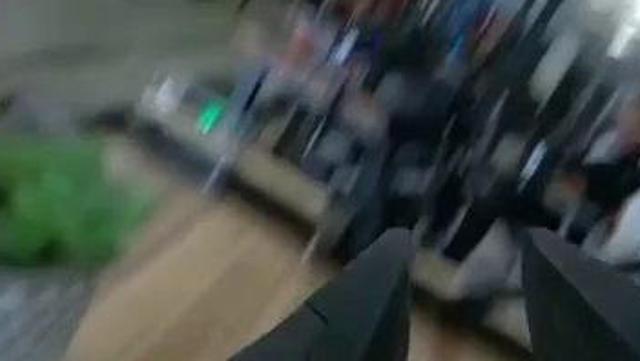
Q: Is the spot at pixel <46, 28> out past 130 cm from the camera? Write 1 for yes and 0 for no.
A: 1
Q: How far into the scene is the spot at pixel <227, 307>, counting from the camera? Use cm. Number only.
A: 58.9
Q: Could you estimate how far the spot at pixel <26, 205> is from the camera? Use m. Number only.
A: 0.326
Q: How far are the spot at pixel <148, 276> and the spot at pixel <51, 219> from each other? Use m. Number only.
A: 0.255
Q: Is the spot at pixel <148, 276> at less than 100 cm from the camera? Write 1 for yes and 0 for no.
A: 1
